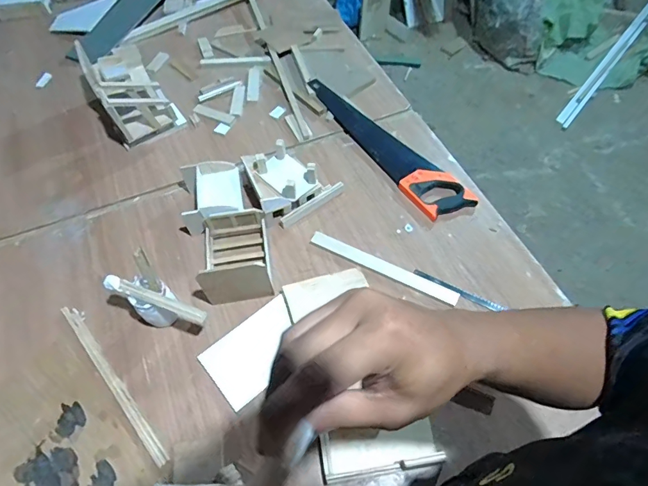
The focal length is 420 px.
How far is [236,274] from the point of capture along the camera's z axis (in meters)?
0.719

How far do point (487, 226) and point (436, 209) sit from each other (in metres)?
0.118

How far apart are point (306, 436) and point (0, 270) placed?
2.964ft

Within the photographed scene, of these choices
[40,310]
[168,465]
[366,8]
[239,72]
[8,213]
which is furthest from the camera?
[366,8]

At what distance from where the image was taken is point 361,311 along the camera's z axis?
228 millimetres

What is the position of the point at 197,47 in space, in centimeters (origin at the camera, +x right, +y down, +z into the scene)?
(-35.3, -54.9, 118.9)

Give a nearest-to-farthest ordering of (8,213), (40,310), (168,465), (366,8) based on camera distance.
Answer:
1. (168,465)
2. (40,310)
3. (8,213)
4. (366,8)

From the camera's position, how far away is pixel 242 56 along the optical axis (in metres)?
1.173

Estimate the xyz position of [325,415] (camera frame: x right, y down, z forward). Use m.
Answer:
(0.001, 0.094, 0.227)

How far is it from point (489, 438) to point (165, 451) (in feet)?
1.678

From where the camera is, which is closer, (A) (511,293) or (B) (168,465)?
(B) (168,465)

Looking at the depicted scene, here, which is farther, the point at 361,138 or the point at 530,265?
the point at 361,138

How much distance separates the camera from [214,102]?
1.075 m

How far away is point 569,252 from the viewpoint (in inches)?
67.59

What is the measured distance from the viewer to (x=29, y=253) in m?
0.869

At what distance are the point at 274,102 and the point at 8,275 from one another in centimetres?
68.6

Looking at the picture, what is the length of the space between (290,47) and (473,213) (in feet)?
2.191

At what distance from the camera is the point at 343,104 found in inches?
41.25

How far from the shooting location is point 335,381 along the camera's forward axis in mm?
198

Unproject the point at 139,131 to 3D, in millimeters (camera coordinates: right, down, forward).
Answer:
(-415, -252, 967)

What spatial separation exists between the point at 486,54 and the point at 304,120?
5.712ft

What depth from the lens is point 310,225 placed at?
898 millimetres

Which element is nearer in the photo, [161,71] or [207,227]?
[207,227]
